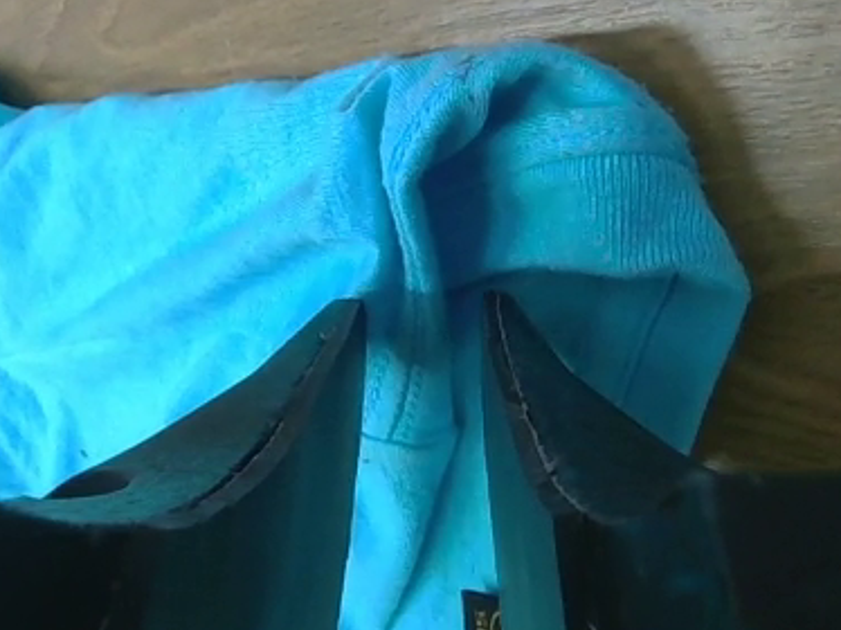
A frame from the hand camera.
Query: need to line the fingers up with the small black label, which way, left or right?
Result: right
